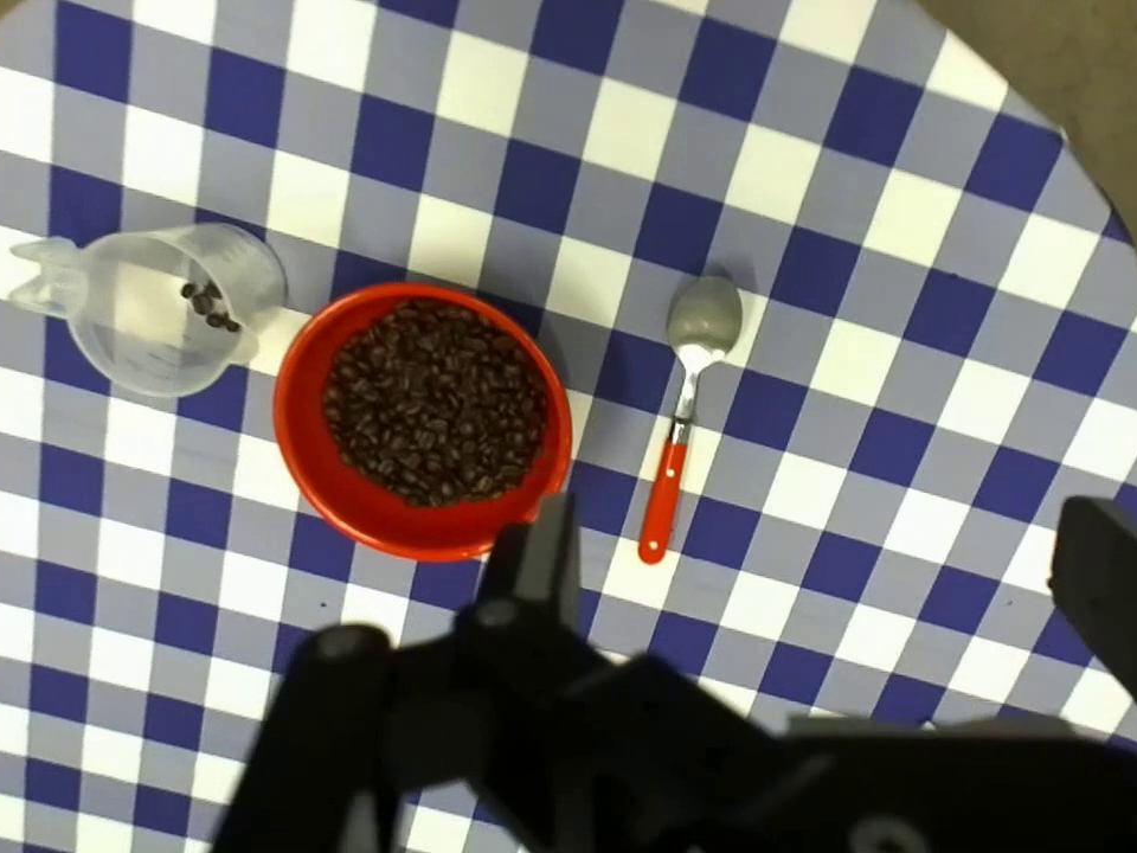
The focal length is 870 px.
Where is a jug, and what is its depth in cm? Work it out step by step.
Pixel: (248, 267)
Edge pixels: (142, 232), (157, 398)
Size in pixels = sqrt((157 - 142)^2 + (398 - 232)^2) = 167 px
Actual size: about 9.1 cm
Depth = focal length * actual size / size in pixels = 870 * 9.1 / 167 = 47.4 cm
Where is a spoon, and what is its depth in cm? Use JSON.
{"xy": [665, 492], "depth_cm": 53.3}
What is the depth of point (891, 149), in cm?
46.4
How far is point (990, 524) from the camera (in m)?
0.543
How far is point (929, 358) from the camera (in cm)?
50.6
